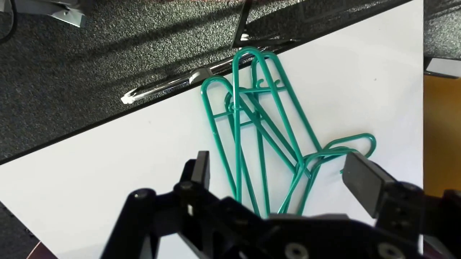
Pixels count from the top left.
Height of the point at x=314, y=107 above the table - 0.0 centimeters.
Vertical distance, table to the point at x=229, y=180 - 1.7 centimeters.
